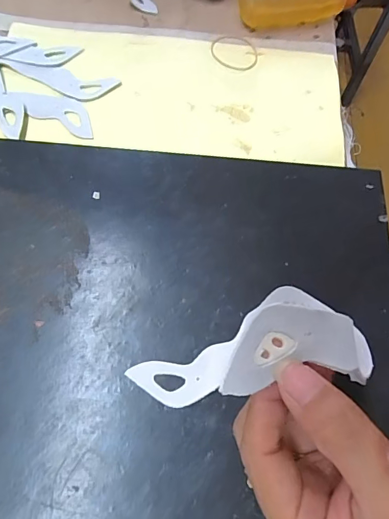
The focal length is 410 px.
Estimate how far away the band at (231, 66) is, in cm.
39.9
